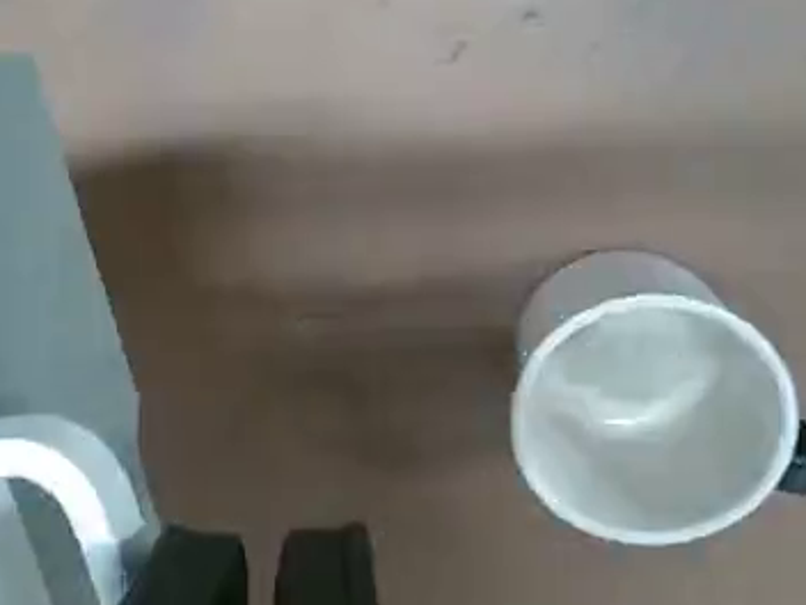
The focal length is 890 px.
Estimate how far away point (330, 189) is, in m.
0.392
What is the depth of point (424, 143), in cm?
37.9
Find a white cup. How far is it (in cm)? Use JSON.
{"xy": [653, 418], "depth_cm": 39.0}
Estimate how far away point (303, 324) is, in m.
0.412
